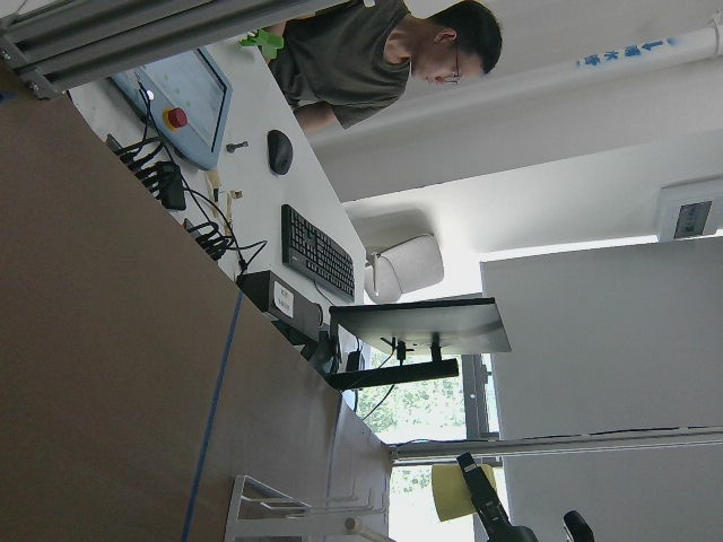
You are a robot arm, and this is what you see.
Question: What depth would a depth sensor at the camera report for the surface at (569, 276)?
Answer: 2.6 m

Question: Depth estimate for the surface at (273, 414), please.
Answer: 0.8 m

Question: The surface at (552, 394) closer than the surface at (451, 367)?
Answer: no

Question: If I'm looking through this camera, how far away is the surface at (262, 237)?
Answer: 1.1 m

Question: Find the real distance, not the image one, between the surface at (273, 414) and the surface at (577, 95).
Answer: 2.1 m

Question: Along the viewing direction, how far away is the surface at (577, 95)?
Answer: 2.3 m

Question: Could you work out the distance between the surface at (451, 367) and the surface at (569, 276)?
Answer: 1.7 m

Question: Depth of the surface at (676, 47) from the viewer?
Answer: 2.1 m

